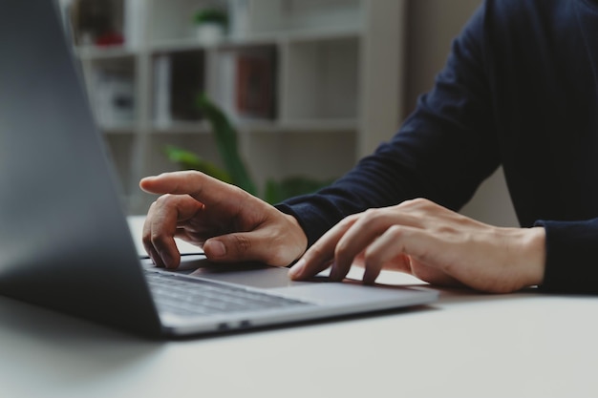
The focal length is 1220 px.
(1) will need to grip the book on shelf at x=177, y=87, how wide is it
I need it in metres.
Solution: 0.16m
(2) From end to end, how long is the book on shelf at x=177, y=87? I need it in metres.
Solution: 0.24m
